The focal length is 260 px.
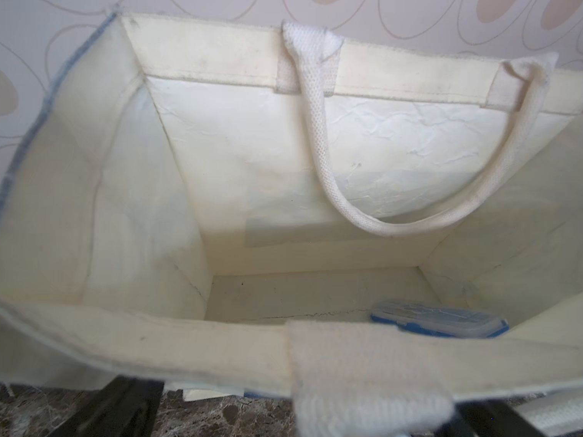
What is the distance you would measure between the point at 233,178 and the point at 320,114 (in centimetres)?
8.6

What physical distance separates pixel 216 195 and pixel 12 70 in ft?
0.747

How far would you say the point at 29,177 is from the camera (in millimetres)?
79

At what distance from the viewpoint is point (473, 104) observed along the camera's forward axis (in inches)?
7.28

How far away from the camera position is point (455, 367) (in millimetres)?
67

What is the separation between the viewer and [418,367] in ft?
0.212

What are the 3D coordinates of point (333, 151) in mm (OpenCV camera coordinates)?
(31, -46, 188)

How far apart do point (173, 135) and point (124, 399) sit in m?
0.138

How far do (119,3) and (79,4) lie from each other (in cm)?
3.1

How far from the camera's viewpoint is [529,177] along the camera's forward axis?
0.826 feet

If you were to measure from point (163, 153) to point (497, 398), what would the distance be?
187mm

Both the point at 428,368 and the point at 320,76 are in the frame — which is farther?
the point at 320,76

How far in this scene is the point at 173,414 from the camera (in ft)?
0.883

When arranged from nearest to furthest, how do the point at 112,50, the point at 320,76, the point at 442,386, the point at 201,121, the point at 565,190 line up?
the point at 442,386 → the point at 112,50 → the point at 320,76 → the point at 201,121 → the point at 565,190

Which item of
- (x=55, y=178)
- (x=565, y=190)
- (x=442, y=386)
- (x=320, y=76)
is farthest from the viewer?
(x=565, y=190)

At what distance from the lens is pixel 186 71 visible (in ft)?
0.446

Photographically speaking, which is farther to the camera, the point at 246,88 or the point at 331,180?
the point at 331,180

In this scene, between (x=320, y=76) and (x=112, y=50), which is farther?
(x=320, y=76)

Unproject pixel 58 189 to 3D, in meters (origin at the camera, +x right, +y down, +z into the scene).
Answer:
(-0.080, -0.009, 0.088)

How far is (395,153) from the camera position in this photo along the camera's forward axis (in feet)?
0.675

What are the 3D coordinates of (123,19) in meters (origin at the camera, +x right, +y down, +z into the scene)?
(-0.075, -0.084, 0.115)

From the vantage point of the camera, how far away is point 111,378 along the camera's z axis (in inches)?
2.58

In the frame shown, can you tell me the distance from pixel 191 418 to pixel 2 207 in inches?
11.02
